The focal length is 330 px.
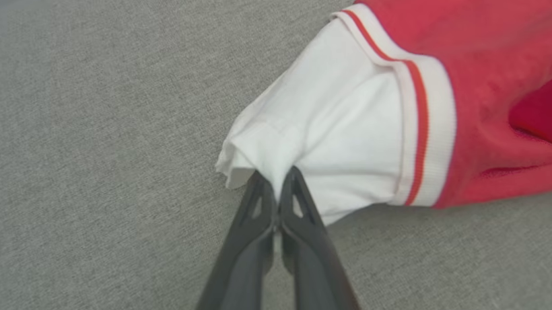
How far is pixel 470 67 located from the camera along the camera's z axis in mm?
150

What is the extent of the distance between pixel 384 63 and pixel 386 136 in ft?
0.129

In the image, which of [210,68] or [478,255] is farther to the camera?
[210,68]

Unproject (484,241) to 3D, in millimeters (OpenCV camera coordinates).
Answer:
(103, 43, 163)

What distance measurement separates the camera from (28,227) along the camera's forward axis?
0.166 m

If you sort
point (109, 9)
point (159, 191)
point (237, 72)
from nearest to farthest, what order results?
point (159, 191)
point (237, 72)
point (109, 9)

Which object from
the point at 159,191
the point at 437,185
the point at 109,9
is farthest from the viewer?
the point at 109,9

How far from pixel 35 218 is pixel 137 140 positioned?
6.7 cm

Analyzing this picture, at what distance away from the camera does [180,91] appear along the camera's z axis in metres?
0.191

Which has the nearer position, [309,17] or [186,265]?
[186,265]

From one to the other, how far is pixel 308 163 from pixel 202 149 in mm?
71

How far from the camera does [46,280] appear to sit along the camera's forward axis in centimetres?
15.8

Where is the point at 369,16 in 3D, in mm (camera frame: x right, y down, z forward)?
(50, -75, 178)

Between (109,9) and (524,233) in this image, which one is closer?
(524,233)

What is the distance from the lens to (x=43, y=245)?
163 mm

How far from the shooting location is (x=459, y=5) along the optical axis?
192 millimetres

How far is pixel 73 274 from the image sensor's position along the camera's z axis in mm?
158

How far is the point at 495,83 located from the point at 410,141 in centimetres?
4.8

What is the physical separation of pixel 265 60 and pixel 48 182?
0.141 m

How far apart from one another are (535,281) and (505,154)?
6.6 cm

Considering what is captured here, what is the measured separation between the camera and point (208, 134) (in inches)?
7.15

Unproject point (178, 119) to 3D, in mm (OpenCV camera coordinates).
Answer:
(-56, -21, 185)

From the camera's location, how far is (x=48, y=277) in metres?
0.158
